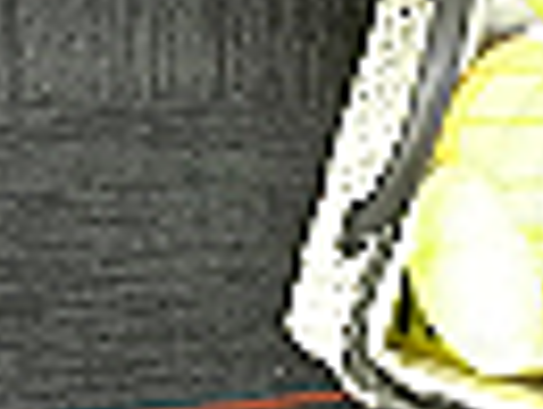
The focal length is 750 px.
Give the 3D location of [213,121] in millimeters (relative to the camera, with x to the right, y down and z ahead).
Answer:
(-34, -51, 485)

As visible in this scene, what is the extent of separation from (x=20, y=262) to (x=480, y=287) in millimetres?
299

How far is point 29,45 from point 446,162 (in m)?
0.288

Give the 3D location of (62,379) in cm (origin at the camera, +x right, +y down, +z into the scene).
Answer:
(-12.1, 10.5, 46.9)

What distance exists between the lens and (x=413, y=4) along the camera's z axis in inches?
16.30

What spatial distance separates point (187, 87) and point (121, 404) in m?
0.197

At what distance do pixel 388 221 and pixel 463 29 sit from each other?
8.5cm

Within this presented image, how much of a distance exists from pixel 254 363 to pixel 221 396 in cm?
2.9

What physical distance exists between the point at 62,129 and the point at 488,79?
0.918 ft

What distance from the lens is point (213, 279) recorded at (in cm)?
48.2

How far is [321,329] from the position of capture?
397 mm

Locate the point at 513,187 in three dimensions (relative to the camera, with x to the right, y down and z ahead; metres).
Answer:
(0.087, -0.007, 0.261)

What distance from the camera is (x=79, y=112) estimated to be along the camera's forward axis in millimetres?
477

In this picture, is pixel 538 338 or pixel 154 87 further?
pixel 154 87

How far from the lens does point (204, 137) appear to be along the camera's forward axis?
0.484 metres

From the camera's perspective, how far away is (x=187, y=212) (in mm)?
482

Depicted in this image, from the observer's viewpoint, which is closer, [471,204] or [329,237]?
[471,204]

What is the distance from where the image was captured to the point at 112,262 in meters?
0.475

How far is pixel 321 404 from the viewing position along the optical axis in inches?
19.18

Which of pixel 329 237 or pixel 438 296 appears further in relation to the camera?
pixel 329 237

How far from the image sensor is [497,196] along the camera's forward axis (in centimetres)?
26.2
